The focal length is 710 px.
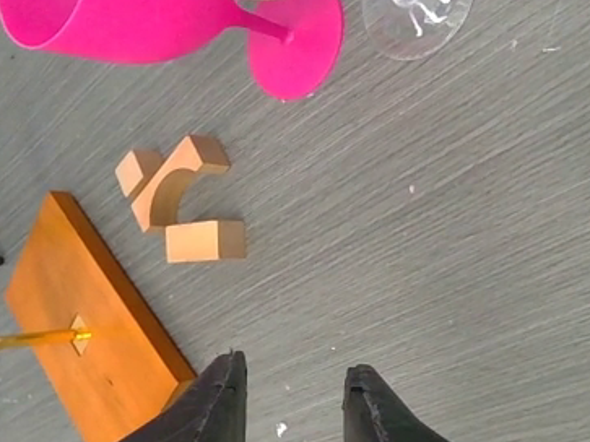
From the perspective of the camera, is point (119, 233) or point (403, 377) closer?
point (403, 377)

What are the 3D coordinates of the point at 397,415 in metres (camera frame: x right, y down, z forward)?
(0.016, 0.029, 0.104)

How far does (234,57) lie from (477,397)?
0.263 meters

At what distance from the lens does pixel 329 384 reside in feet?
1.331

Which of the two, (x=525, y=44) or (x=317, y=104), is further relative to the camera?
(x=317, y=104)

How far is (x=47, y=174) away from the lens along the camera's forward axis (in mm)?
613

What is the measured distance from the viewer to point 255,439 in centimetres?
44.4

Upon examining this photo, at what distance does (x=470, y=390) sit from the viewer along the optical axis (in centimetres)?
34.8

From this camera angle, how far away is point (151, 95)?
20.62 inches

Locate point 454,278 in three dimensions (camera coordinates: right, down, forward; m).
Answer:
(0.081, 0.030, 0.356)

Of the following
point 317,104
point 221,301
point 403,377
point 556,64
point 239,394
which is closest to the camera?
point 239,394

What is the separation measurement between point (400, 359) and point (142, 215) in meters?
0.212

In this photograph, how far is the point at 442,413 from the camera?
1.171 ft

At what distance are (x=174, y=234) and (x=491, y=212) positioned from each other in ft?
0.694

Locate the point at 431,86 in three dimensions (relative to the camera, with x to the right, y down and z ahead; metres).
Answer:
(0.071, -0.068, 0.371)

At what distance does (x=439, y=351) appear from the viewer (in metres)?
0.360

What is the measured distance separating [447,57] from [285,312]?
17.5 cm

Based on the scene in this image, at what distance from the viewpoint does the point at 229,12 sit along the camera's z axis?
0.372 m

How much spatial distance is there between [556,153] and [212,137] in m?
0.234

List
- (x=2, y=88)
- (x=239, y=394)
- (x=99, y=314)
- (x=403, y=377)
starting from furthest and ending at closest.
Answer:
(x=2, y=88) > (x=99, y=314) > (x=403, y=377) > (x=239, y=394)

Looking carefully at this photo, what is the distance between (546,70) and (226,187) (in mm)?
217

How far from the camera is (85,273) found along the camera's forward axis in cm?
53.8

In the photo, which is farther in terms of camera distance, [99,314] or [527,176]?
[99,314]
